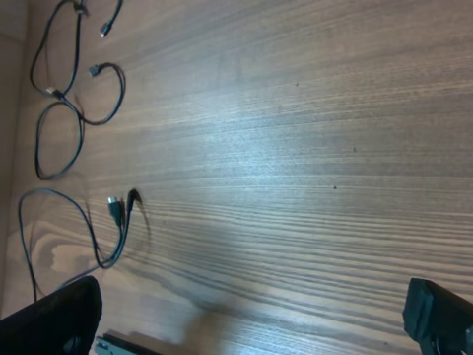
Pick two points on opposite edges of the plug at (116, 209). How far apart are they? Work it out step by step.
Actual size ≈ 4.5 cm
Edges: (116, 198), (116, 224)
Apparent size = 224 - 198 = 26 px
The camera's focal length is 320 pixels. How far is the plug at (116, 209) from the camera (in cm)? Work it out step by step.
Distance from the camera = focal length × actual size / apparent size = 320 × 4.5 / 26 = 55.4 cm
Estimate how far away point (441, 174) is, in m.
0.32
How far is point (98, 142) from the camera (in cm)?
60.9
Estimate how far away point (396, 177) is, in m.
0.34
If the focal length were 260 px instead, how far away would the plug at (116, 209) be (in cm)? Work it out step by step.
Distance from the camera = focal length × actual size / apparent size = 260 × 4.5 / 26 = 45.0 cm
